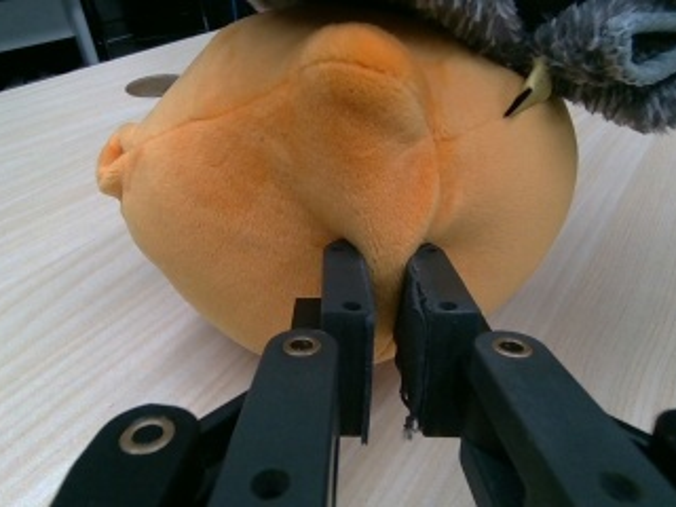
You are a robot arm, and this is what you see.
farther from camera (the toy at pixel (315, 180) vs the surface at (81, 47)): surface at (81, 47)
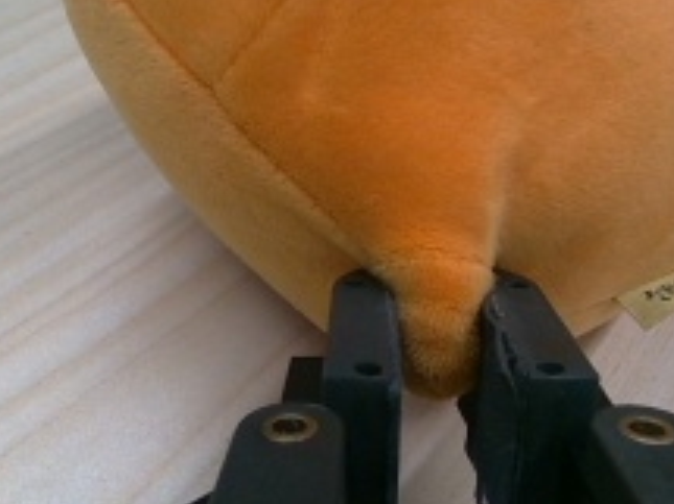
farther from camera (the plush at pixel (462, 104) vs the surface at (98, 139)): surface at (98, 139)
